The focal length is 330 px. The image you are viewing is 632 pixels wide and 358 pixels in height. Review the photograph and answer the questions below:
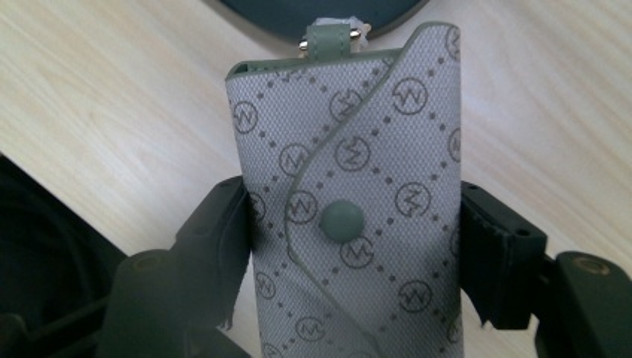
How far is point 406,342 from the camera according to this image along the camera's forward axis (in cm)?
7.9

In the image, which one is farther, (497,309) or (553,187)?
(553,187)

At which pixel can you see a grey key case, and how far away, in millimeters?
(351, 149), 70 millimeters

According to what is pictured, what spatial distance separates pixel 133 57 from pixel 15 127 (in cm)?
10.6

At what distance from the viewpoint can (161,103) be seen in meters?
0.21

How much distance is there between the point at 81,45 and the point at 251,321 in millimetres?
218

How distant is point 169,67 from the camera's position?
20.0 cm

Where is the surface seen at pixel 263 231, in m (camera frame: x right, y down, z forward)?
(-0.013, 0.013, 0.081)

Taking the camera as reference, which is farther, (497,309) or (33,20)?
(33,20)

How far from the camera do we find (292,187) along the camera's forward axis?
0.07m

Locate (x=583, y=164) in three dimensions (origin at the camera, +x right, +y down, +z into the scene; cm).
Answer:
(15.2, -0.8, 18.2)

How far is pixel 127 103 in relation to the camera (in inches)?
8.26

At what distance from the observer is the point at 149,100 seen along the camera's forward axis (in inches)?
8.15

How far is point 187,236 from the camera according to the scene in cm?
6.7

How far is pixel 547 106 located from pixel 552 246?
0.278ft

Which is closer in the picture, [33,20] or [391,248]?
[391,248]

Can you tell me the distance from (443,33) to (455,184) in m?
0.03

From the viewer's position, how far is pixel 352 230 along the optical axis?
72mm
